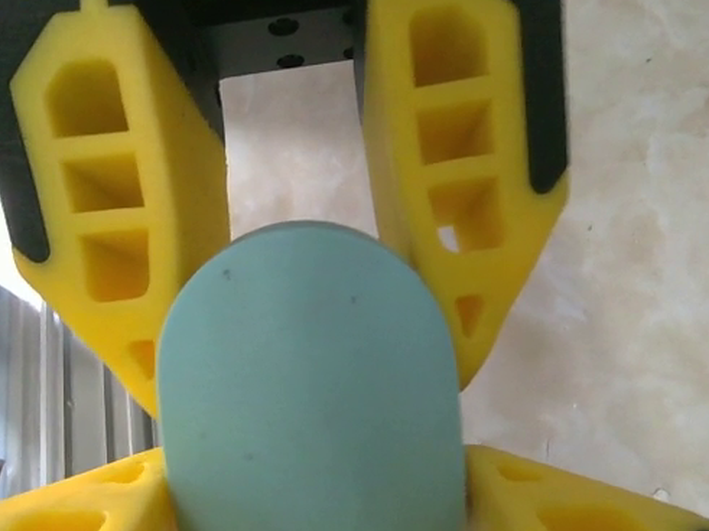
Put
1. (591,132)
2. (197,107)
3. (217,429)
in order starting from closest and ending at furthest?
(217,429) → (197,107) → (591,132)

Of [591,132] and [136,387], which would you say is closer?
[136,387]

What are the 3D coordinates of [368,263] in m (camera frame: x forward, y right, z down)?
(0.073, 0.002, 0.000)

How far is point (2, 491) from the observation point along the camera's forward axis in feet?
1.026

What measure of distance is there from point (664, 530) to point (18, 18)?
10.4 centimetres

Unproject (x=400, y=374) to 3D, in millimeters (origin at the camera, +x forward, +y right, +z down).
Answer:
(73, 6, 14)

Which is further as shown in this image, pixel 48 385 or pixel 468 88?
pixel 48 385

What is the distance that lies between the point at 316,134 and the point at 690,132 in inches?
7.18

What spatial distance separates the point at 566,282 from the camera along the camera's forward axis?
0.258m

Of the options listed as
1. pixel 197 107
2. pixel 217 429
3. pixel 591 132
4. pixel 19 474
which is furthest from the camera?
pixel 19 474

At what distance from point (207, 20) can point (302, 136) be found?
0.214 meters

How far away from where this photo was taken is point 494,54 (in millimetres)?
78

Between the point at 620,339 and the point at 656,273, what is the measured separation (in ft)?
0.107

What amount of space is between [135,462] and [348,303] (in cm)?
4.1

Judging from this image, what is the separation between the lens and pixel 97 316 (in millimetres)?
81

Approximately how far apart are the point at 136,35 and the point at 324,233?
1.49 inches

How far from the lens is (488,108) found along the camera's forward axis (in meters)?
0.080

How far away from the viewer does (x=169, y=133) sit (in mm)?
82

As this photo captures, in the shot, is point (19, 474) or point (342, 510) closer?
point (342, 510)

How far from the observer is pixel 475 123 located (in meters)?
0.084

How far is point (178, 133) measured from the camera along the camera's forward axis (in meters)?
0.087

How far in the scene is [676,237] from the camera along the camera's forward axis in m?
0.250

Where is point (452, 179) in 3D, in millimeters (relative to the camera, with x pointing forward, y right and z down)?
(80, 14, -12)
